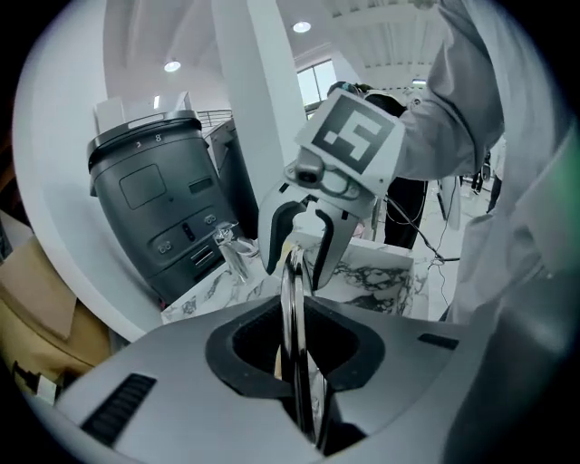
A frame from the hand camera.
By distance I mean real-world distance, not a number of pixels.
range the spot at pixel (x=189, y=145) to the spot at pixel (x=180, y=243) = 17.7 in
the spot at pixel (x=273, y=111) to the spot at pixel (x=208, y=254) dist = 27.1 in
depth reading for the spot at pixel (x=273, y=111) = 15.6 in
